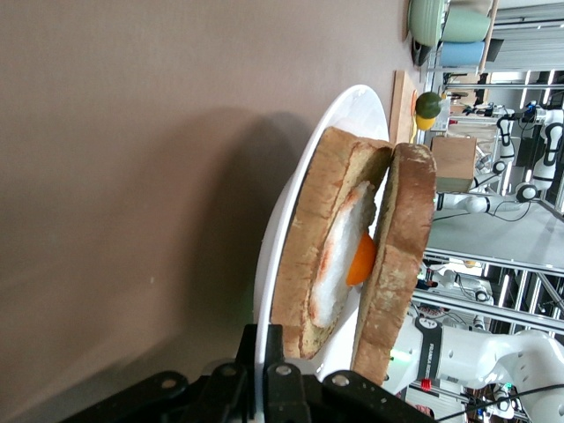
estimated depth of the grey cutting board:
No grey cutting board in this image
proximity winner point (269, 188) vs point (144, 199):
Point (144, 199)
fried egg (x, y):
(348, 256)
